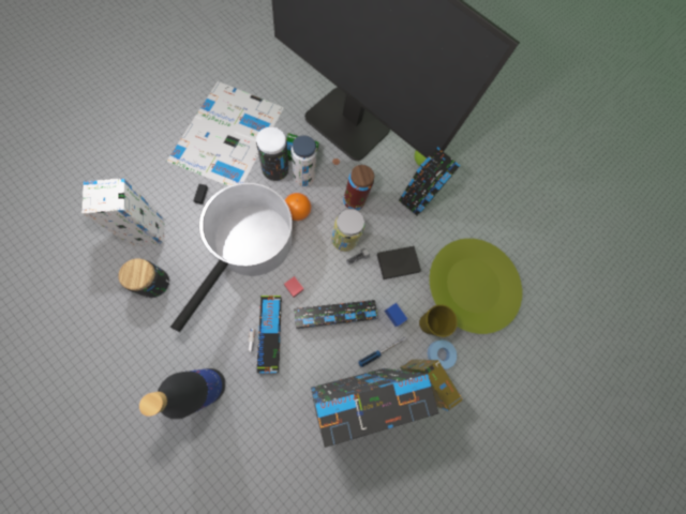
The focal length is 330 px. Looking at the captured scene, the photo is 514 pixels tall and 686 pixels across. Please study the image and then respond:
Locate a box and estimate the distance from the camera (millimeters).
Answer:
(269, 334), 760 millimeters

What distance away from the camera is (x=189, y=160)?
0.900 m

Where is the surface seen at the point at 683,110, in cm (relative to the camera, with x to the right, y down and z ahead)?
(120.5, -51.8, 117.9)

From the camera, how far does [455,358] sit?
2.672ft

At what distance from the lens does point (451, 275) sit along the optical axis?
891 millimetres

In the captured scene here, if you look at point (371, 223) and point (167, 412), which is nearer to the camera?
point (167, 412)

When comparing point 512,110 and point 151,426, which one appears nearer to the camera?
point 151,426

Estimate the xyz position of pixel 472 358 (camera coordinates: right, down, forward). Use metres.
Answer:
(0.325, 0.255, 0.839)

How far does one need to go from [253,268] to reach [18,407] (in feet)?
1.834

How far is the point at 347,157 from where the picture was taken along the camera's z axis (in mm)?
961

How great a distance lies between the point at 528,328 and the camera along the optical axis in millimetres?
879

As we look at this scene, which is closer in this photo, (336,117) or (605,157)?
(336,117)

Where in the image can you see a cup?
(438, 321)

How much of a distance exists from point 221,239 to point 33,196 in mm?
469

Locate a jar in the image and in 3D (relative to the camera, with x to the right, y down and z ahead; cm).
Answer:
[303, 160], at (-9.3, -23.1, 79.3)

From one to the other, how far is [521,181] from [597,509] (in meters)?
0.851

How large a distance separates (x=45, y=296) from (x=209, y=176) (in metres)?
0.465

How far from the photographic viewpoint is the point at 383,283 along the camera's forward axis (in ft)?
2.844

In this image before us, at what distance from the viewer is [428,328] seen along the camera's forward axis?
76.8 cm

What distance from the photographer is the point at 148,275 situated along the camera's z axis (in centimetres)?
70.9
